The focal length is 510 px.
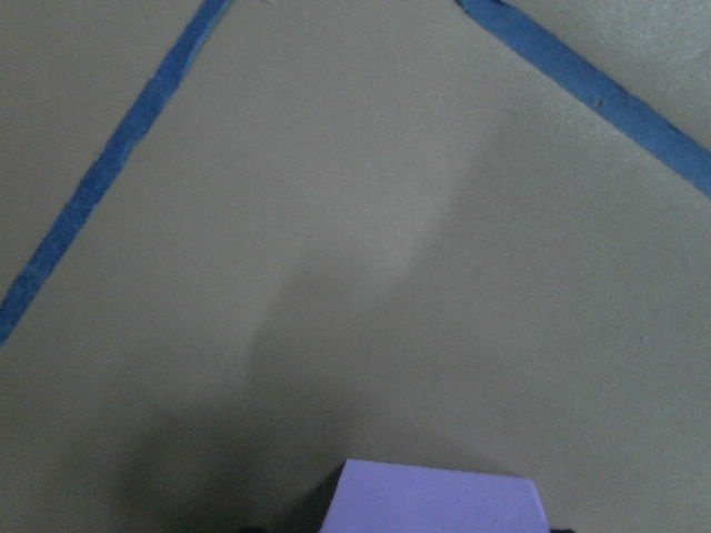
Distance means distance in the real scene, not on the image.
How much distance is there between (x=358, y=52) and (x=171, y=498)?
0.169 metres

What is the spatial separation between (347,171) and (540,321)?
7.8 cm

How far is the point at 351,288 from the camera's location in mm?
170

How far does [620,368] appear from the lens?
16.0 cm

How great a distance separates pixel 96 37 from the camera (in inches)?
6.94

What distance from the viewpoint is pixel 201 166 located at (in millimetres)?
174

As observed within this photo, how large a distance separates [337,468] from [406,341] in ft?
0.166

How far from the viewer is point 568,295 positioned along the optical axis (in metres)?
0.160

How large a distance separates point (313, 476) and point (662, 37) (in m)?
0.177

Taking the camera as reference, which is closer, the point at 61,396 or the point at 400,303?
the point at 400,303

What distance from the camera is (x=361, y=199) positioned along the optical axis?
16.7 cm

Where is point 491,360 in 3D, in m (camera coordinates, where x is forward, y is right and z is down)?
(0.165, 0.043, 0.031)

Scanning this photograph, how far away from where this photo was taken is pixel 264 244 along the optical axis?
173 mm

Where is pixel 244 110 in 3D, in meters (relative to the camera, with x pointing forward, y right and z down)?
(0.170, -0.037, -0.051)

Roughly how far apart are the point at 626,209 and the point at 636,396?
0.192 ft

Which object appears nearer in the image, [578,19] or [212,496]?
[578,19]

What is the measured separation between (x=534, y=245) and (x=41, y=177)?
17.2cm

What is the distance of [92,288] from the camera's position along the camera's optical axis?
18.4 cm

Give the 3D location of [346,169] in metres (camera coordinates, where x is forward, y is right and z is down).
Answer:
(0.167, -0.004, -0.031)

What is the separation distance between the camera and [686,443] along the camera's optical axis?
159 millimetres

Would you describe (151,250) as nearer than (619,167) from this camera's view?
No
